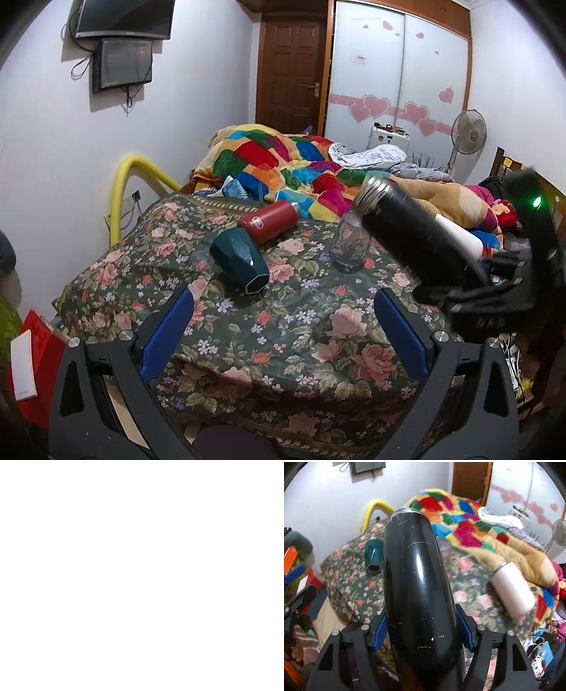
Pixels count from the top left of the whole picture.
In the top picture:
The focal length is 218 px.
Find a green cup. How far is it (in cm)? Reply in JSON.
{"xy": [241, 258], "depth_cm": 28.9}
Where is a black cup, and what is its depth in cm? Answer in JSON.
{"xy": [414, 234], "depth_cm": 16.2}
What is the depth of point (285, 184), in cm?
76.8
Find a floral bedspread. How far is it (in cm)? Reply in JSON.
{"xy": [283, 325], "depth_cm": 27.0}
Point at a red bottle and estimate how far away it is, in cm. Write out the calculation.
Pixel: (269, 221)
Opposite edges: (263, 206), (277, 236)
Apparent span = √((277 − 263)² + (236 − 206)²) = 33 px
Actual span ≈ 5.8 cm
Depth = focal length × actual span / apparent span = 218 × 5.8 / 33 = 38.3 cm
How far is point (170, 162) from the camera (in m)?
1.38
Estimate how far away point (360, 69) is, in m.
1.55
